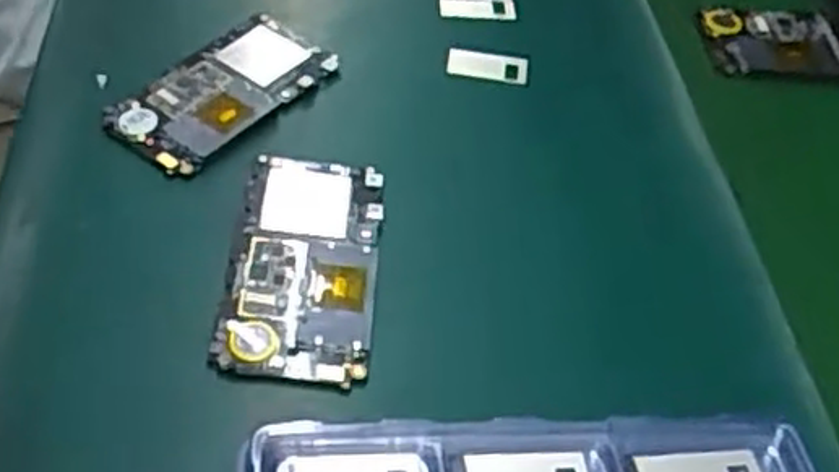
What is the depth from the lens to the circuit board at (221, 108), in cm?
56.2
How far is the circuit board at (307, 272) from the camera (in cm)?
46.6
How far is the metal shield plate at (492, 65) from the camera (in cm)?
57.8
